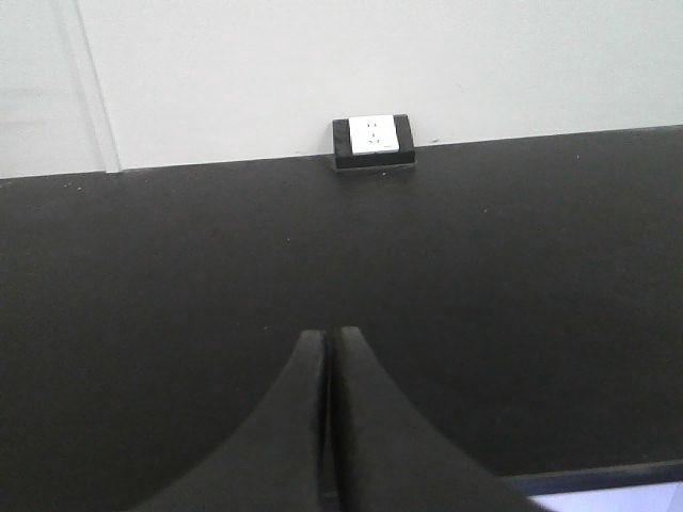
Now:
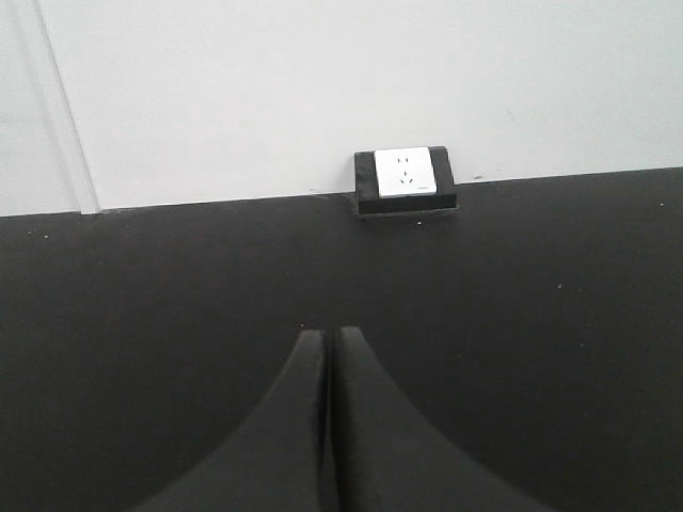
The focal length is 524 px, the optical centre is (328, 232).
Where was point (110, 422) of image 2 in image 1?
[151, 295]
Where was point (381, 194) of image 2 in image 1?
[354, 152]
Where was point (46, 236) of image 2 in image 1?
[79, 188]
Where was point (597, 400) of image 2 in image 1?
[497, 273]
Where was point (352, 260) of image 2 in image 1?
[329, 199]
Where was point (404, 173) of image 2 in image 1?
[373, 135]
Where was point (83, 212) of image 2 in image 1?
[108, 171]
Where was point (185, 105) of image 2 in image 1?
[193, 80]
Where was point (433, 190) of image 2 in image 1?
[396, 148]
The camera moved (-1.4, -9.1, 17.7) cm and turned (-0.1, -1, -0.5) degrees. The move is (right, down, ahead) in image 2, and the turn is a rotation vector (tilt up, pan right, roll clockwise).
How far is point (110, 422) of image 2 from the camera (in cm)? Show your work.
Match in image 1: (151, 295)
Lens distortion: small
Corrected for the turn = (151, 295) rotated by (0.1, 1, 0.5) degrees = (161, 292)
Parallax in y = 292 − 422 = -130 px
Pixels from centre = 292 − 232 = 60 px
Depth = (focal length × move down − pixels from centre × move ahead) / parallax = (524 × (-9.1) − 60 × 17.7) / (-130) = (-4768.4 − 1062) / (-130) = -5830.4 / (-130) = 44.8 cm
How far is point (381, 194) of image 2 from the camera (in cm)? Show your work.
Match in image 1: (354, 152)
Lens distortion: small
Corrected for the turn = (354, 152) rotated by (0.1, 1, 0.5) degrees = (364, 151)
Parallax in y = 151 − 194 = -43 px
Pixels from centre = 151 − 232 = -81 px
Depth = (focal length × move down − pixels from centre × move ahead) / parallax = (524 × (-9.1) − (-81) × 17.7) / (-43) = (-4768.4 − (-1433.7)) / (-43) = -3334.7 / (-43) = 77.6 cm
